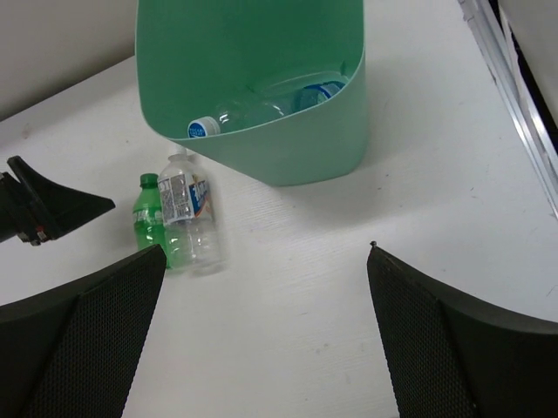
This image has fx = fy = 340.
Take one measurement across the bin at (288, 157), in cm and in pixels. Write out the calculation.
True span ≈ 20.5 cm
Edge pixels: (139, 93), (365, 93)
Span in pixels = 365 - 139 = 226 px
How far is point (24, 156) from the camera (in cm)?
70.4
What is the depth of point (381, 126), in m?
0.502
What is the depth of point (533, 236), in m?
0.427
